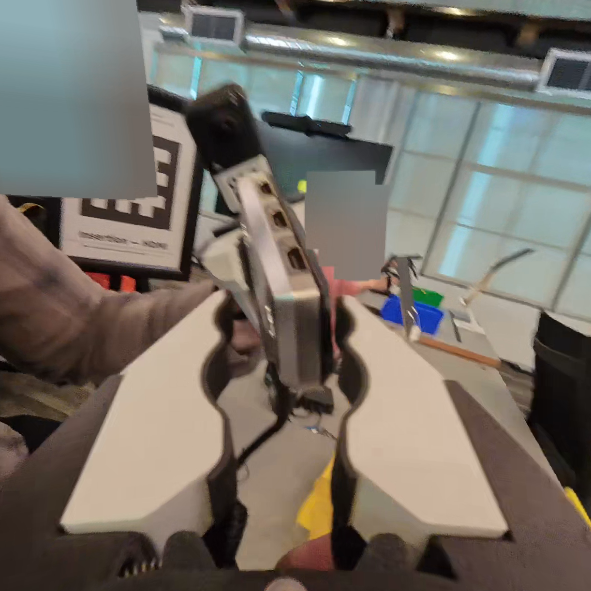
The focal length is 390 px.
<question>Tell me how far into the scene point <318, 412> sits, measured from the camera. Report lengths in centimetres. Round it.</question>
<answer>Maybe 87 centimetres.</answer>
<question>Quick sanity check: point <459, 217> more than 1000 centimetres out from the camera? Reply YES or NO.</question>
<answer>NO</answer>
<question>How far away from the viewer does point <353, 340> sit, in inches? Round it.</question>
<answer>It's roughly 4 inches from the lens.</answer>
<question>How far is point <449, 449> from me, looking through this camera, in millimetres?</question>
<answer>Roughly 73 millimetres from the viewpoint.</answer>
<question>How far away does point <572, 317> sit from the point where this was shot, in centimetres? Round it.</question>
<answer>The depth is 458 centimetres.</answer>
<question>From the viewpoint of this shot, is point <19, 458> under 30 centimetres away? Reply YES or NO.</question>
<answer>NO</answer>
